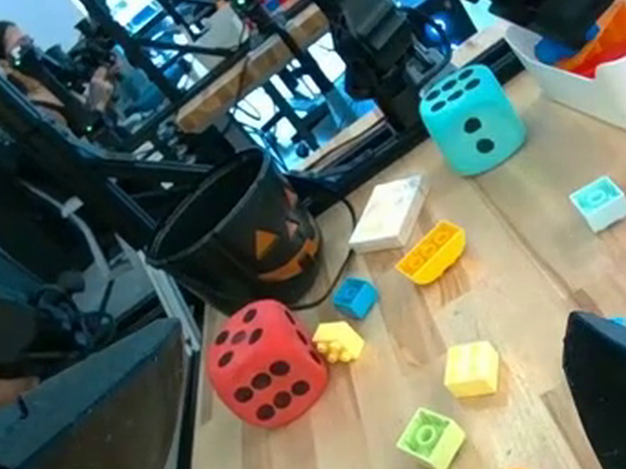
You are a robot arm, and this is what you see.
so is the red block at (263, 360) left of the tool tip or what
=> yes
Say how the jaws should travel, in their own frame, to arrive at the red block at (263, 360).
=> left 6.8 centimetres, down 20.4 centimetres and forward 33.2 centimetres
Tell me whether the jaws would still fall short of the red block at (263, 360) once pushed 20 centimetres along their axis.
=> yes
